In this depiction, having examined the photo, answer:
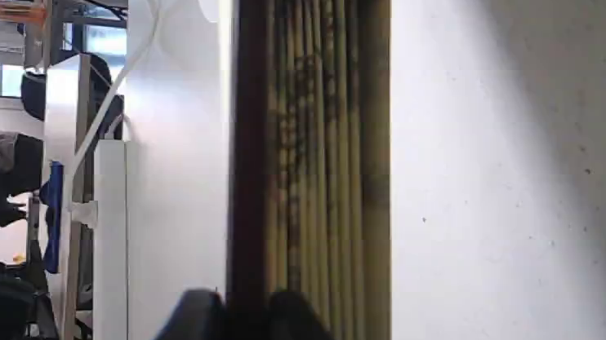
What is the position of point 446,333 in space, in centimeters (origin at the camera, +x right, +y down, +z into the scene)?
(4.7, 5.4, 25.1)

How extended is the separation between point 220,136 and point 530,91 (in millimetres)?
326

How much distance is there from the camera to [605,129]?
18.7 cm

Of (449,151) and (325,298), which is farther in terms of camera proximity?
(449,151)

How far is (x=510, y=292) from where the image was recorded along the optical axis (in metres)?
0.22

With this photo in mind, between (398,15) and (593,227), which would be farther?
(398,15)

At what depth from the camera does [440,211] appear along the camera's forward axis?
253 mm

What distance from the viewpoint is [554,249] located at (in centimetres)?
20.3

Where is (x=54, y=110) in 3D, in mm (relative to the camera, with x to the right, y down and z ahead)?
(-759, -182, 2215)

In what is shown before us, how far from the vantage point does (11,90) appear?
4077 mm

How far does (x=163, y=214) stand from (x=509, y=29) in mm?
505

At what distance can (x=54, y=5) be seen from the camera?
288.1 centimetres

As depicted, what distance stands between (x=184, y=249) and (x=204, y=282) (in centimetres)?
6.6

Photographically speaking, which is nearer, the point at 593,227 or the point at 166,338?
the point at 166,338

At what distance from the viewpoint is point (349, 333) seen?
157 millimetres

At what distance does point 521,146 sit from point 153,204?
0.55m

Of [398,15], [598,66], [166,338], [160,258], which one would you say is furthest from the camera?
[160,258]

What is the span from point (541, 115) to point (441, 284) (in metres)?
0.07

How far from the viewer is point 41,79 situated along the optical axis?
126.40 inches

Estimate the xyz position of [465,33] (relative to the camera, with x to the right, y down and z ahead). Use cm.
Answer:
(5.1, -4.4, 24.0)

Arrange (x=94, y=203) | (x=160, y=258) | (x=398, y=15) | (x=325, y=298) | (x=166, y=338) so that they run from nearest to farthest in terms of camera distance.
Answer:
(x=166, y=338)
(x=325, y=298)
(x=398, y=15)
(x=160, y=258)
(x=94, y=203)

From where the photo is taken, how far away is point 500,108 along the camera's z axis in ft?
0.74

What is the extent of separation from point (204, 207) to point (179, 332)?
45.4cm
